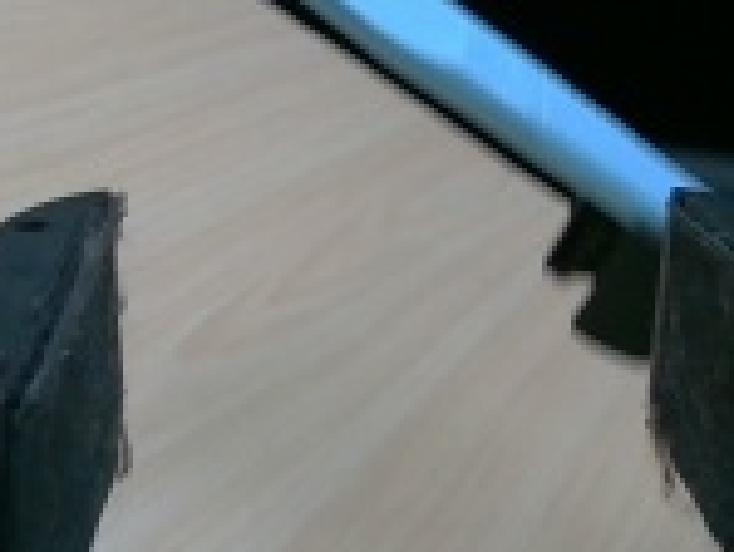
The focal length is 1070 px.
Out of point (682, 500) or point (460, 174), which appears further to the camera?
point (460, 174)

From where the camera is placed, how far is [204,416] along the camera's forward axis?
32.1cm

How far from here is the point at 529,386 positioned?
0.41 m

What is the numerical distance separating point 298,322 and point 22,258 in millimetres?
293

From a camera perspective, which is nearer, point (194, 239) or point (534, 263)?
point (194, 239)

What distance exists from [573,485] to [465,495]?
0.158 ft

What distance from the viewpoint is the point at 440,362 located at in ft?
1.31

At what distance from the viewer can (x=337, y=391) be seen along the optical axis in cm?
35.9

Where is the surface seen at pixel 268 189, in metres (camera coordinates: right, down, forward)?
(-0.041, -0.036, 0.440)

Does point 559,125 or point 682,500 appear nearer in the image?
point 559,125

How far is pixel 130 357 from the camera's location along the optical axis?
12.88 inches

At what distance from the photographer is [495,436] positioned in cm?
37.8

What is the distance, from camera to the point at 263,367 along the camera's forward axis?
35.1 centimetres

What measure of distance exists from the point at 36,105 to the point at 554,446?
0.773 ft

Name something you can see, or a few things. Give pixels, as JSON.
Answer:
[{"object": "brush", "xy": [371, 12]}]

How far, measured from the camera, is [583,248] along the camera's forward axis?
7.26 inches

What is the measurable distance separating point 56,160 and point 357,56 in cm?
24.6

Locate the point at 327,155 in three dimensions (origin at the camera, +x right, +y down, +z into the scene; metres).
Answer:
(-0.019, -0.056, 0.487)
